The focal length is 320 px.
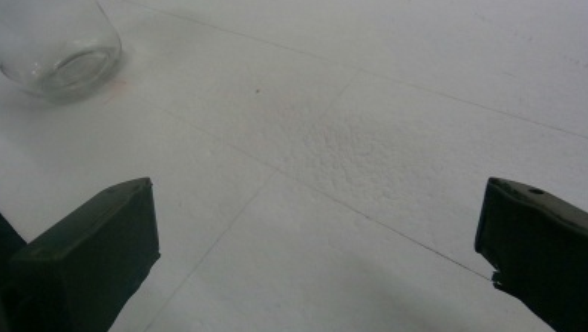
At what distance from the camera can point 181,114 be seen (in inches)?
8.41

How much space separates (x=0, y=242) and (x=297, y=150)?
0.179m

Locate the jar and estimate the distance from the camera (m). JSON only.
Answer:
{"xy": [51, 42], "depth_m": 0.284}

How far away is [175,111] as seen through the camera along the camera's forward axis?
0.216 meters

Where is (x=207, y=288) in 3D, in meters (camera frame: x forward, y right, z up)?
(0.146, -0.040, -0.056)

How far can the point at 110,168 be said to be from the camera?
0.196 meters

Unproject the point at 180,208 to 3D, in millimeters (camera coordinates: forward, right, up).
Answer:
(172, -61, -23)

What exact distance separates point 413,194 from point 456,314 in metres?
0.055

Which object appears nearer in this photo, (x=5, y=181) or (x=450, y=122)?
(x=450, y=122)

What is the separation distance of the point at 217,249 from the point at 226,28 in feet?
0.628

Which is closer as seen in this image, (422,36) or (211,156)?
(211,156)

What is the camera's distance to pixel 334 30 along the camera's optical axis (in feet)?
0.799

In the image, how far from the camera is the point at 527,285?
75mm

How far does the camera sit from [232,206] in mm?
168

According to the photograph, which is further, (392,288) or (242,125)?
(242,125)

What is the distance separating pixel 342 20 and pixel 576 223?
0.736ft

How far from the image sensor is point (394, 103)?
194mm

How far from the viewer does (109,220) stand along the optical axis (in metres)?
0.068
